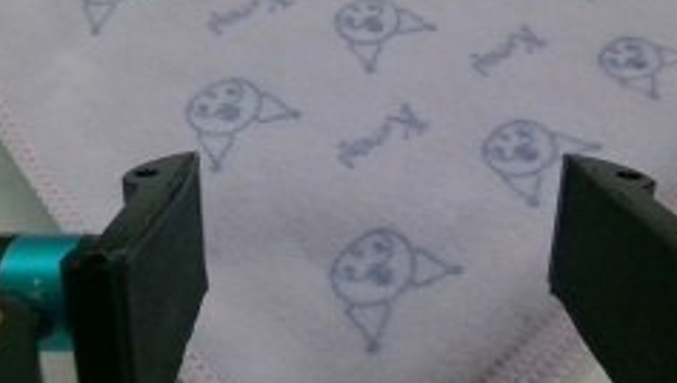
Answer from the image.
- Point <527, 187> is how far from the camera? Tell me briefly.
- Depth: 167 millimeters.
- What depth does the camera see point <538, 175> at? Tell me briefly.
- I'd estimate 170 millimeters.
- Q: distance between point <284, 132> and point <284, 92>? Tell me briefly.
- Somewhere around 15 millimeters.
